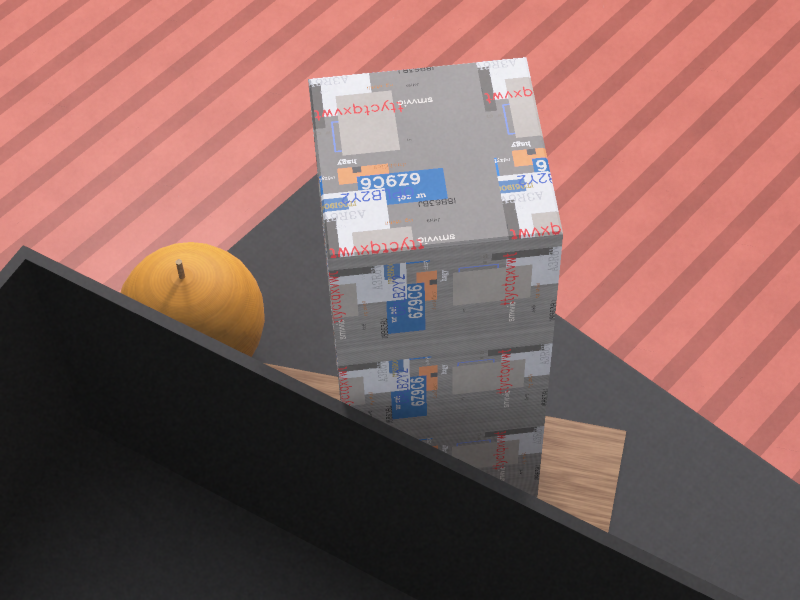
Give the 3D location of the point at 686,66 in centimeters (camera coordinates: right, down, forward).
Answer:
(30.8, -25.1, 180.6)

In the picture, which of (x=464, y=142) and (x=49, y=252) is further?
(x=49, y=252)

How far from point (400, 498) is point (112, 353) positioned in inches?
4.78

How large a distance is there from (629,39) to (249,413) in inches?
51.82

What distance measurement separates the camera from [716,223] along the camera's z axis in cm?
168.8

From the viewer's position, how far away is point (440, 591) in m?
0.62

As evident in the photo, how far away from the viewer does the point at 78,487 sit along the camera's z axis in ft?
2.20

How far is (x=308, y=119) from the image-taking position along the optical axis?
177.6 cm

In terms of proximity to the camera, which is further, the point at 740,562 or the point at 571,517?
the point at 740,562

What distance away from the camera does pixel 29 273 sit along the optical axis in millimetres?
597

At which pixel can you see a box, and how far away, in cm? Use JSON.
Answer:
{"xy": [442, 256], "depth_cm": 49.5}

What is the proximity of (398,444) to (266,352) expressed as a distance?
0.17 metres

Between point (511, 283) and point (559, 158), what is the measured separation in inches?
48.96

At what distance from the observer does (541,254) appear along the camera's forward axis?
19.66 inches

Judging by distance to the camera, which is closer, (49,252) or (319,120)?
(319,120)

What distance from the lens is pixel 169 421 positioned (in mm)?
635

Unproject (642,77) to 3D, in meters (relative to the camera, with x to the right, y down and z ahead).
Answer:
(0.259, -0.238, 1.799)

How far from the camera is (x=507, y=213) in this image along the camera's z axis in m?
0.50
